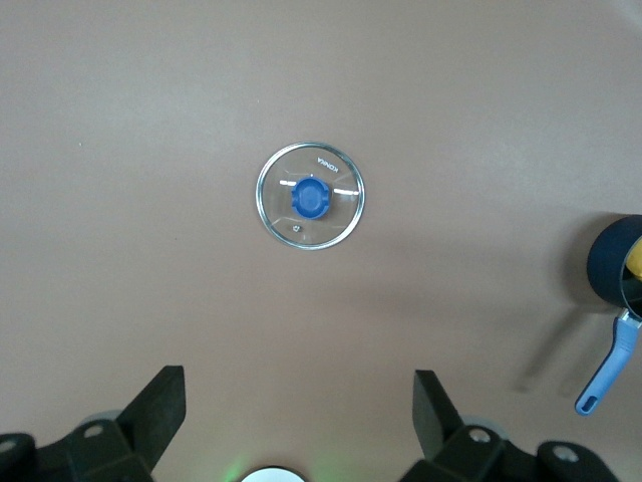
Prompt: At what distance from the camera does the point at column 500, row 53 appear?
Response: The point at column 500, row 53 sits about 598 millimeters away.

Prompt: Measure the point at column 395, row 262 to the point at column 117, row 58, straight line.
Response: 538 millimeters or so.

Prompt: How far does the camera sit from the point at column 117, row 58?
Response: It's 585 millimeters away.

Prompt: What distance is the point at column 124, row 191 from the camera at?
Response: The point at column 124, row 191 sits about 620 millimeters away.

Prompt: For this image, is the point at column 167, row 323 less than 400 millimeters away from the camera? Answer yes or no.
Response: no

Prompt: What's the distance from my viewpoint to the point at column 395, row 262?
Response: It's about 651 millimeters away.

